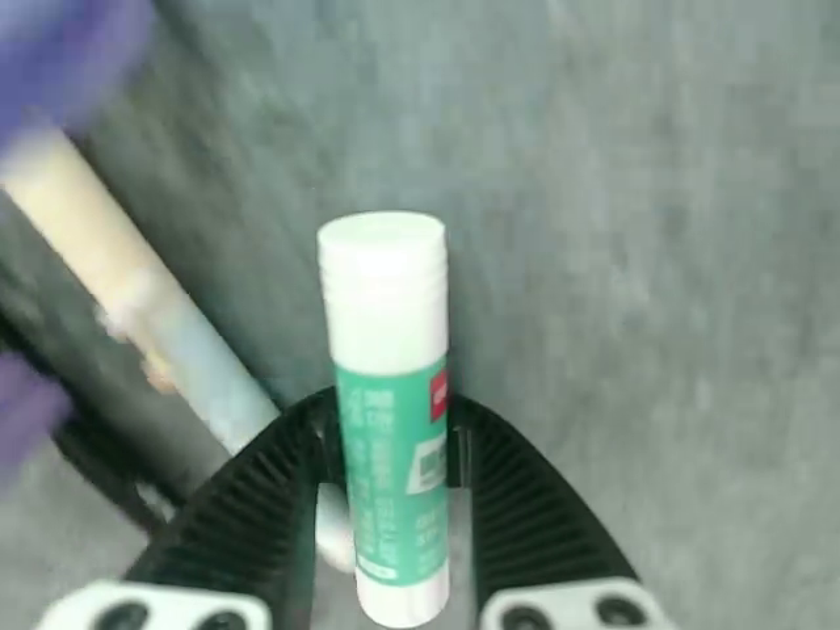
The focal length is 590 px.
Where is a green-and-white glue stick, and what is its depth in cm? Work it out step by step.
Pixel: (383, 435)
Edges: (340, 424), (447, 415)
Apparent size = √((447 − 340)² + (424 − 415)²) = 107 px
Physical size ≈ 2.0 cm
Depth = focal length × physical size ÷ apparent size = 590 × 2.0 ÷ 107 = 11.0 cm
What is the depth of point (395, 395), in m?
0.10
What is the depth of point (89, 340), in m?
0.12
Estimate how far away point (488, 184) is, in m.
0.10
